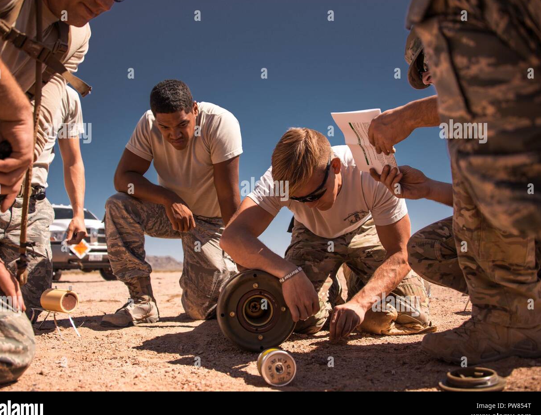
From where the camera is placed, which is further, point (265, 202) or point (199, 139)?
point (199, 139)

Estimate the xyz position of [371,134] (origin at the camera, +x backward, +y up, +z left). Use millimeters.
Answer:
(-2619, 408, -567)

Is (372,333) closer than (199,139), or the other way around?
(372,333)

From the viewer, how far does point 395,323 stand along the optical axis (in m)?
3.66

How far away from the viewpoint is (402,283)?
12.4ft

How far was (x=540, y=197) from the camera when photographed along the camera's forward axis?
147 cm

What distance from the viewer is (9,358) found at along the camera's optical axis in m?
2.05

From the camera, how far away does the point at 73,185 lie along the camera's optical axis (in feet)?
13.9

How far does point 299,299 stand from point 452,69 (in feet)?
5.14

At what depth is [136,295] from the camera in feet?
14.0

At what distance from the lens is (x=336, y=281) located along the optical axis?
4.19 metres

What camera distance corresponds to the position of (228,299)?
2.87 metres

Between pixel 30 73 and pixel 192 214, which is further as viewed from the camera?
pixel 192 214

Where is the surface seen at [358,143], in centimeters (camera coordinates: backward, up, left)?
(-292, 40, -55)

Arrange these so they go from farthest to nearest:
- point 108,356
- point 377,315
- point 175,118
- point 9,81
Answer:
1. point 175,118
2. point 377,315
3. point 108,356
4. point 9,81

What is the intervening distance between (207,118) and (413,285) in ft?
8.22

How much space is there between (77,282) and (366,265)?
880 cm

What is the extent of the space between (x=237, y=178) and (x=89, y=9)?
2.11 meters

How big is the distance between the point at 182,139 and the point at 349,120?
2.12m

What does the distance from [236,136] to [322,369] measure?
8.83ft

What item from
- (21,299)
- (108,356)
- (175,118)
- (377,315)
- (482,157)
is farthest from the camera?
(175,118)

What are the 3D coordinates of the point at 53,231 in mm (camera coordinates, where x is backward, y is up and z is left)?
(-10717, -544, 5006)

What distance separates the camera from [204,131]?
182 inches
